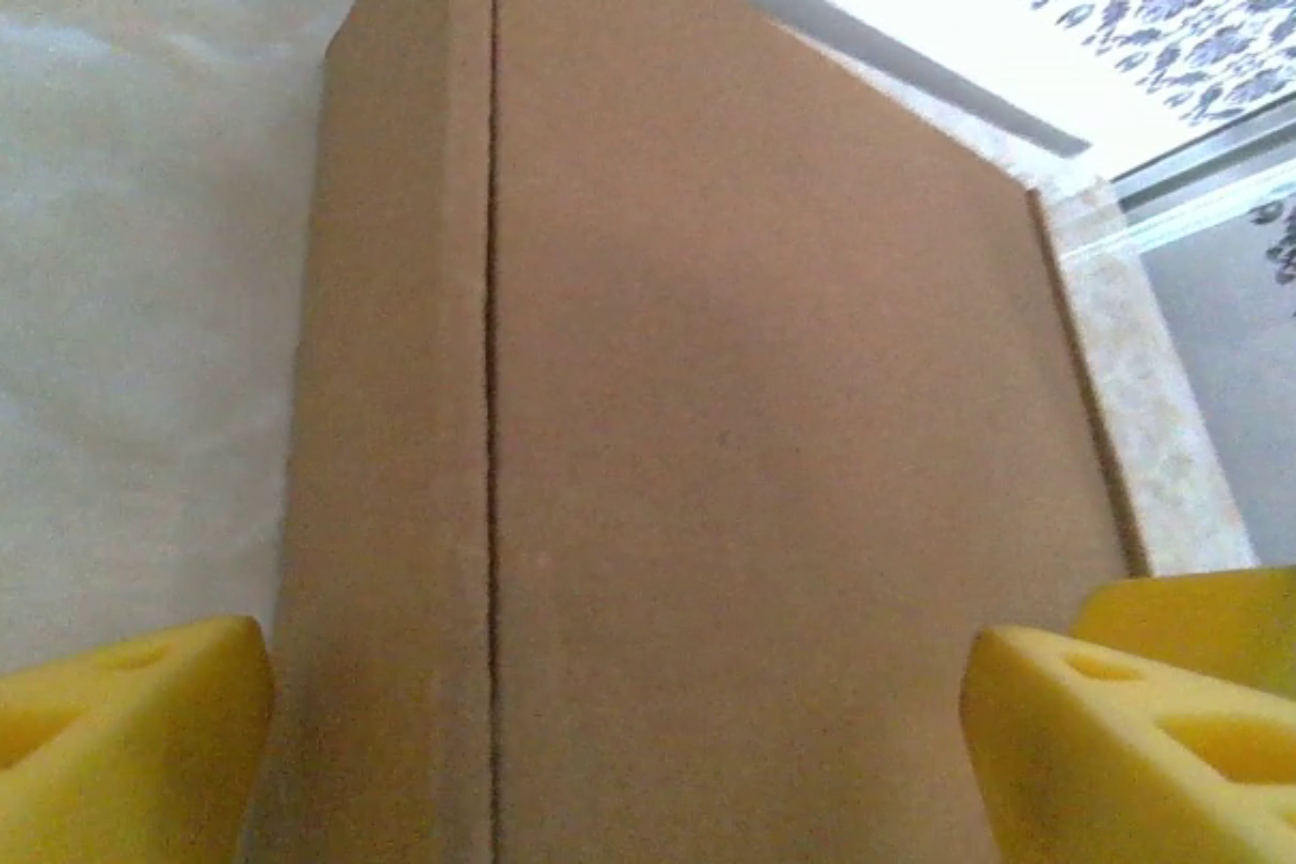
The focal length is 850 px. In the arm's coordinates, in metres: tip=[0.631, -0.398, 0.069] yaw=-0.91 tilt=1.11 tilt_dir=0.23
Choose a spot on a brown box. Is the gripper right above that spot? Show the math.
Brown box: pixel (693, 426)
Going straight down, the gripper lands at: (617, 664)
Offset right in the picture ≈ 0.002 m
Offset up in the picture ≈ 0.026 m
Picture right, in the arm's axes = (cos(yaw), sin(yaw)) = (cos(-0.91), sin(-0.91)) = (0.614, -0.790)
Picture up, in the arm's axes = (-sin(yaw), cos(yaw)) = (0.790, 0.614)
Move = offset right * picture right + offset up * picture up = 0.002 * (0.614, -0.790) + 0.026 * (0.790, 0.614) = (0.022, 0.014) m
New position = tip + move = (0.631, -0.398) + (0.022, 0.014) = (0.653, -0.384) m
Length of the move = sqrt(0.022^2 + 0.014^2) = 0.026 m
Lined up (within 0.02 m)? 0.026 >= 0.02, so no
